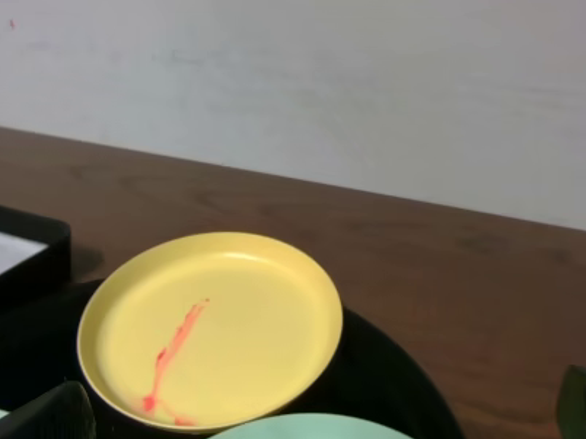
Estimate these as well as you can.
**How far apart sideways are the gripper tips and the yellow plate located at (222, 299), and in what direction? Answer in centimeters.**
left by 7.1cm

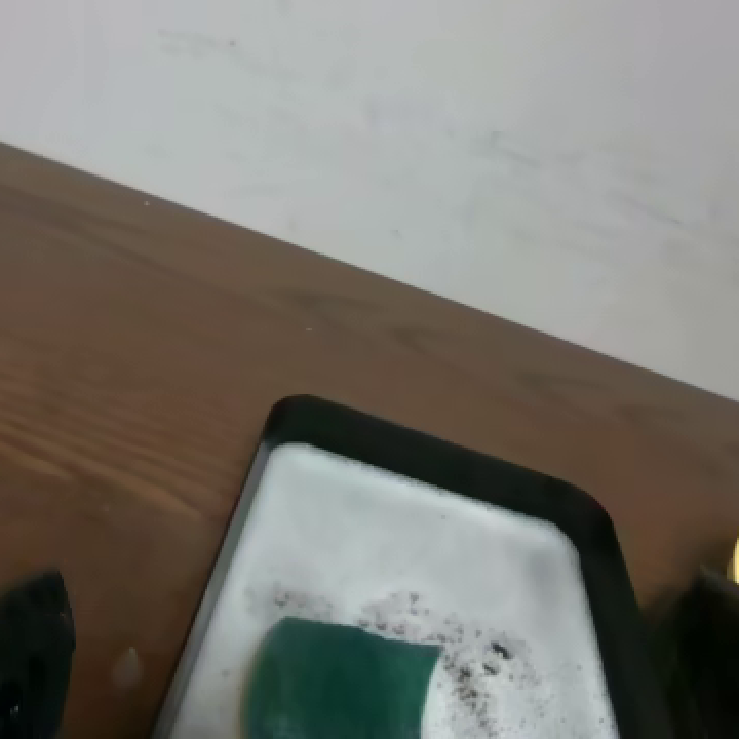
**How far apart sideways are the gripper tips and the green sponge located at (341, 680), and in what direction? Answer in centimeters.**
left by 1.1cm

